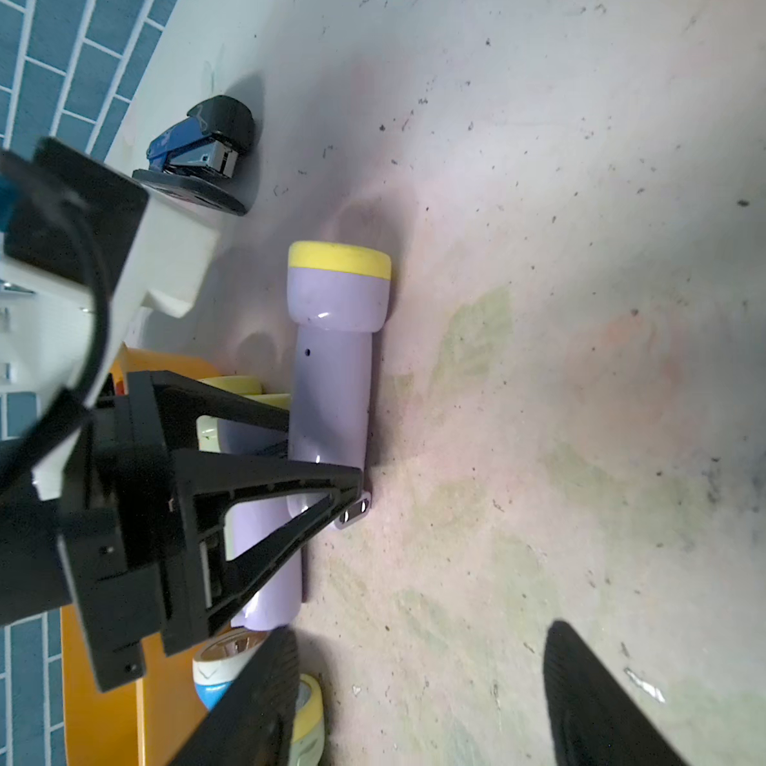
Am I, at my fingertips, closer than 20 centimetres to the lilac flashlight at <330, 368>? Answer yes or no. yes
